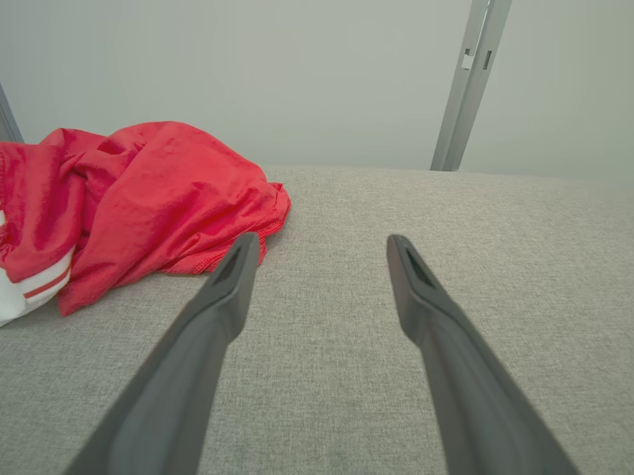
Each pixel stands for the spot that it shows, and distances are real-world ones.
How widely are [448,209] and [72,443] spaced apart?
1.179 ft

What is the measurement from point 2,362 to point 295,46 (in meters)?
0.64

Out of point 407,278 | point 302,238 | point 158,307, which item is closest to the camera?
point 407,278

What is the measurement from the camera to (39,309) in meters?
0.22

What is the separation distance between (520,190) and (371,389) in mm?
356

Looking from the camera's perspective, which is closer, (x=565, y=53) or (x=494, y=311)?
(x=494, y=311)

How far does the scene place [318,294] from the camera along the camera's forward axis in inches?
9.66

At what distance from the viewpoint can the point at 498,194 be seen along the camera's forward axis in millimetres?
400

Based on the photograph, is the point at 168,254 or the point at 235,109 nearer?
the point at 168,254

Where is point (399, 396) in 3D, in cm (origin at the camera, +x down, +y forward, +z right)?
(9.3, 19.1, 4.8)

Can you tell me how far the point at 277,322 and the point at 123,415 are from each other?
0.17 meters

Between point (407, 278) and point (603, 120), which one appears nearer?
point (407, 278)

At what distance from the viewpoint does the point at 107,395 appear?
18.1 cm

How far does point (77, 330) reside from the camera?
21.1 cm

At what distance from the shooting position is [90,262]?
8.58 inches

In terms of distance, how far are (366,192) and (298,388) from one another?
0.25 metres

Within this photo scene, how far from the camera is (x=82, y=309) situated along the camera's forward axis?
0.739 feet

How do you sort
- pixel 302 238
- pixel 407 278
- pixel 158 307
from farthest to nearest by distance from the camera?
pixel 302 238 > pixel 158 307 > pixel 407 278

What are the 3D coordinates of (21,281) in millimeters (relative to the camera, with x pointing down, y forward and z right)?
(27, 184, -177)

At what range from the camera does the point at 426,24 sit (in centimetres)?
60.0

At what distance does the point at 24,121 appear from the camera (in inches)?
26.61

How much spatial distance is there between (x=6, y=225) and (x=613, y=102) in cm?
102.0

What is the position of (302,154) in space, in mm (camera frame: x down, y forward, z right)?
(-193, 743, -33)
